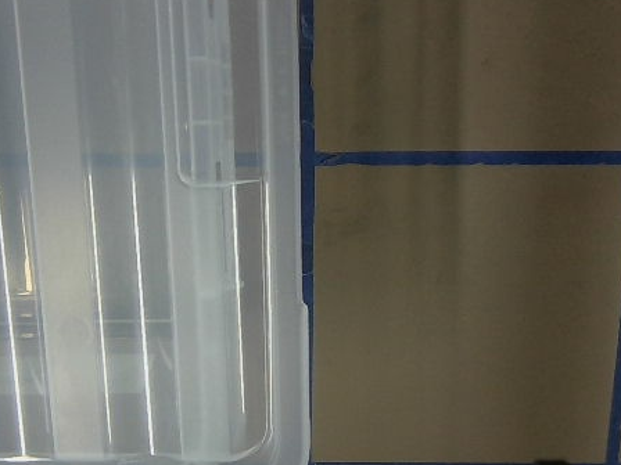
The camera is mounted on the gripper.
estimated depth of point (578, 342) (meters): 0.492
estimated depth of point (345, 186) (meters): 0.469
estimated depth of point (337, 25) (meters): 0.451
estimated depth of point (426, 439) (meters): 0.502
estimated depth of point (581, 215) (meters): 0.477
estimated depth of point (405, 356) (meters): 0.491
